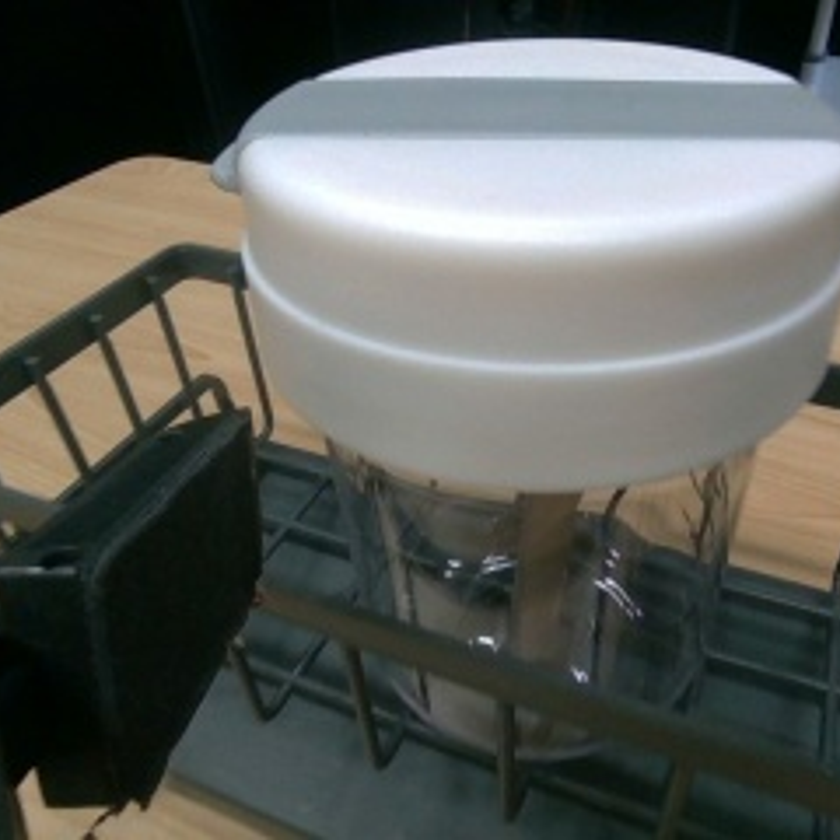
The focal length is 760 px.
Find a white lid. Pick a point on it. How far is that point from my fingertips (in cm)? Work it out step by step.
Where the fingertips would meet: at (548, 463), depth ≈ 11.2 cm
White lid: at (544, 302), depth ≈ 7.4 cm
Forward = object depth − fingertip depth = 7.4 − 11.2 = -3.8 cm
Right of the fingertips ≈ -0.3 cm
Down from the fingertips ≈ -1.8 cm
Total distance = √(forward² + right² + down²) = √((-3.8)² + (-0.3)² + (-1.8)²) = 4.2 cm
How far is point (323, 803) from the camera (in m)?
0.176
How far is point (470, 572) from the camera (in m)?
0.107
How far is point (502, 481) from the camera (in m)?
0.086
